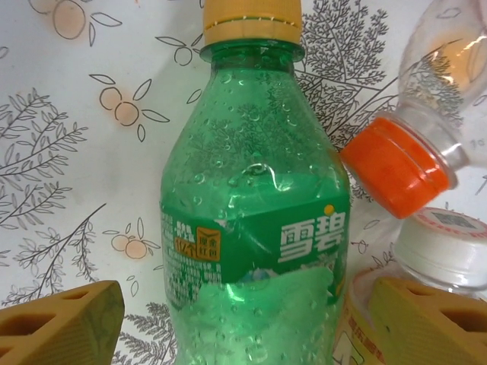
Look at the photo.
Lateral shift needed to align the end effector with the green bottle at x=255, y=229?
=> 0.2 centimetres right
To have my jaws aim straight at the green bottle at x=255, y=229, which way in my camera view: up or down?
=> up
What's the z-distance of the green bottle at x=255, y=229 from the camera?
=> 7.4 centimetres
